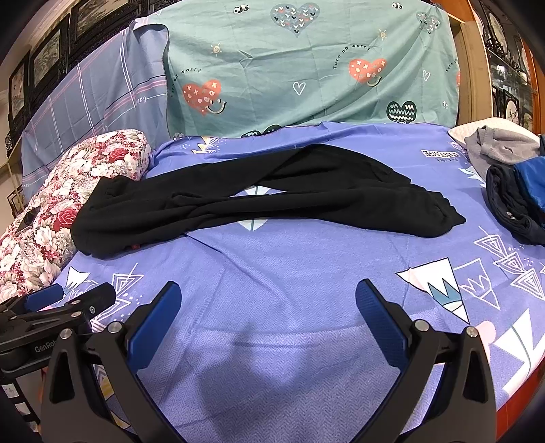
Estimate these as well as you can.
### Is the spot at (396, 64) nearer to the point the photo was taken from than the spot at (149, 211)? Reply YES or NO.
NO

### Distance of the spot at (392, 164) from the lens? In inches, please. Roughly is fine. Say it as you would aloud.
Seventeen inches

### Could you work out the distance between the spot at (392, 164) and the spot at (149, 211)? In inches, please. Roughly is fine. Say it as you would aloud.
Twenty-two inches

